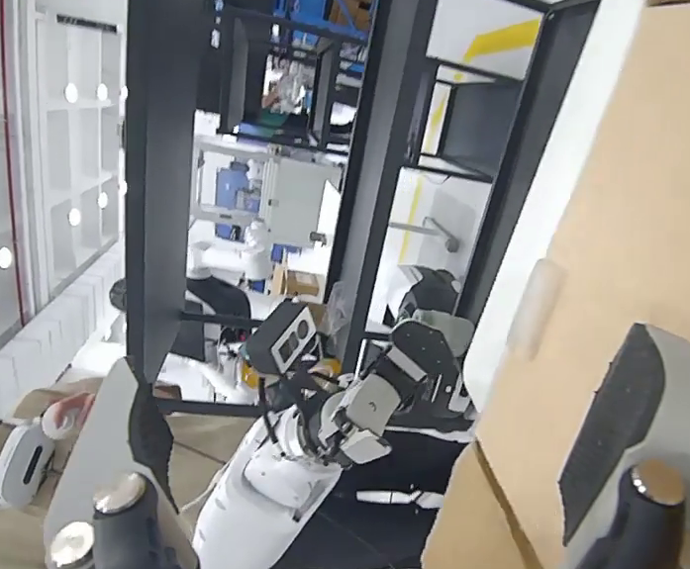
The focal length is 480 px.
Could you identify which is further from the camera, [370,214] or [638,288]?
[370,214]

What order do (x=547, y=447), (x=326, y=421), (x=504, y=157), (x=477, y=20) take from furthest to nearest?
(x=477, y=20) → (x=504, y=157) → (x=326, y=421) → (x=547, y=447)

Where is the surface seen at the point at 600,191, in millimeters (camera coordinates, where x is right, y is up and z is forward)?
(108, 38, 194)

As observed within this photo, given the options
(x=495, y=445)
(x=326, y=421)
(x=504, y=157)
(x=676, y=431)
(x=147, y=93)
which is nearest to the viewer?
(x=676, y=431)

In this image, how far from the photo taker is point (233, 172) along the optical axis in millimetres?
3715

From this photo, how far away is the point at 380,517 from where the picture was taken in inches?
36.80

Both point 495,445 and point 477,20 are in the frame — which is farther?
point 477,20

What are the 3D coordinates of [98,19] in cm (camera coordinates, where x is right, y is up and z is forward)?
(-206.3, 219.8, 428.1)

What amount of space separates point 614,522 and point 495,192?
1.01m

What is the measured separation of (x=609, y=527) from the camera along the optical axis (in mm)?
65

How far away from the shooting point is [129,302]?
2.347ft

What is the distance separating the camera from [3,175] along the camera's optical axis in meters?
4.80

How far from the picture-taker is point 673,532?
0.204ft

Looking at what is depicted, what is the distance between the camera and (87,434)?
0.10 metres

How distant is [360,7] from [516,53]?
2.04 meters

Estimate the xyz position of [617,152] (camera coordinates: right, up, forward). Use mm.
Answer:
(110, 52, 186)

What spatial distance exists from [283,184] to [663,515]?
125.89 inches

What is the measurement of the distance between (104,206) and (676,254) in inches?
239.67

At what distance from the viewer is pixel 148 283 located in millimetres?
734

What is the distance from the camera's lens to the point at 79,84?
16.274ft

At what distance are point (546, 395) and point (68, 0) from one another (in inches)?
206.37

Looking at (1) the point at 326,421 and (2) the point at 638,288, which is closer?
(2) the point at 638,288

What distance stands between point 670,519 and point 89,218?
6.21 metres
